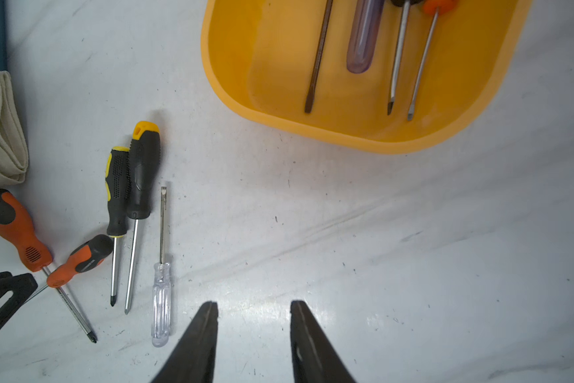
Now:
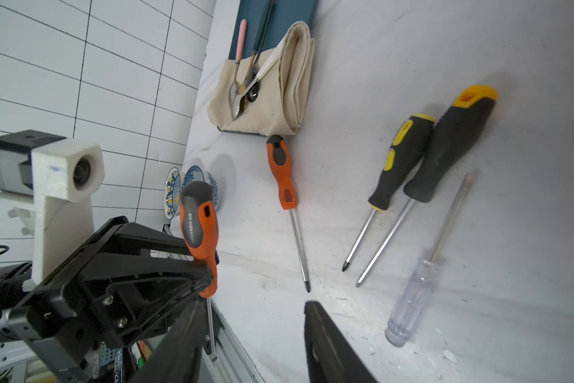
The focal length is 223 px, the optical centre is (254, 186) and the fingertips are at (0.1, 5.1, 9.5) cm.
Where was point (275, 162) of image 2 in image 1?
out of view
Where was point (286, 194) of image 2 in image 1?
[29, 254]
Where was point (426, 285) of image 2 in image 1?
[165, 284]
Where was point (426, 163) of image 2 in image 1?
[132, 187]
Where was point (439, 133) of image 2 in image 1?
[131, 161]
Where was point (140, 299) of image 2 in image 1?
out of view
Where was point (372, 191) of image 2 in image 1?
[108, 221]
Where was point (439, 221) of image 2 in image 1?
[159, 228]
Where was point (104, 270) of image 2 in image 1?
out of view
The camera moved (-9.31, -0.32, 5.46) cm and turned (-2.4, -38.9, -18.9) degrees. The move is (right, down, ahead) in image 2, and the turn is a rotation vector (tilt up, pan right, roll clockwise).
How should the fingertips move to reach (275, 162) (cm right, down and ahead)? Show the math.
In image 1: out of view, so can't triangulate
Depth by eye ≈ 31.3 cm
Right of the camera ≈ 3.0 cm
Down from the camera ≈ -3.2 cm
From the fingertips = (right, down, depth) - fingertips = (3.0, -3.2, 31.3) - (0.1, 5.1, 9.5) = (2.9, -8.3, 21.8) cm
Between the fingers? no
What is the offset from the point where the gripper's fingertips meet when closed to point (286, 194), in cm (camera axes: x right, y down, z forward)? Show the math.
In image 1: (29, 254)
Lens distortion: small
Corrected for the turn = (29, 254) rotated by (2.4, 38.9, 18.9) degrees = (223, 192)
Disparity in x = 223 - 286 = -63 px
Pixels from centre = 223 - 254 = -31 px
Depth = (focal length × move right - pixels from centre × move ahead) / disparity = (223 × (-9.31) - (-31) × 5.46) / (-63) = (-2076.13 - (-169.26)) / (-63) = -1906.87 / (-63) = 30.3 cm
Right of the camera = (x - centre x) × depth / focal length = (286 - 254) × 30.3 / 223 = 4.3 cm
Down from the camera = (y - centre y) × depth / focal length = (194 - 186) × 30.3 / 223 = 1.1 cm
From the fingertips = (right, down, depth) - fingertips = (4.3, 1.1, 30.3) - (0.1, 5.1, 9.5) = (4.2, -4.0, 20.8) cm
Between the fingers? no
